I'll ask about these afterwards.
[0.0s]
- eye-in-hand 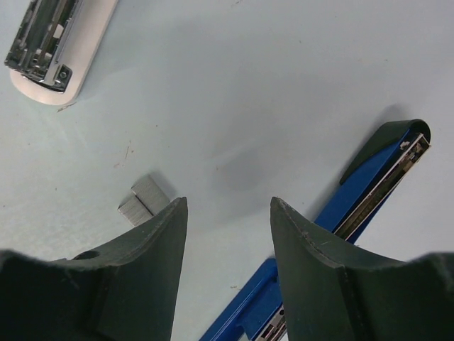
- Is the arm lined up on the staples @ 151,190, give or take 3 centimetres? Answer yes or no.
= No.
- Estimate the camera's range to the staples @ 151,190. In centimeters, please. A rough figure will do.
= 17
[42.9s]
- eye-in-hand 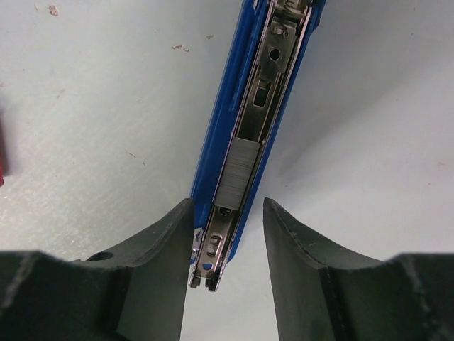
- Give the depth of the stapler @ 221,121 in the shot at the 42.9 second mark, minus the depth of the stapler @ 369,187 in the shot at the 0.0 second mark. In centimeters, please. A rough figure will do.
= -6
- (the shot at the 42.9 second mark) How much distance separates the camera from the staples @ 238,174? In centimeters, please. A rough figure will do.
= 13
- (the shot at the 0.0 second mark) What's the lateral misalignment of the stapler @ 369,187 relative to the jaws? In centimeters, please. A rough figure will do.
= right 9
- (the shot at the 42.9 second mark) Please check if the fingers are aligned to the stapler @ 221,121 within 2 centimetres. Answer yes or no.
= No.
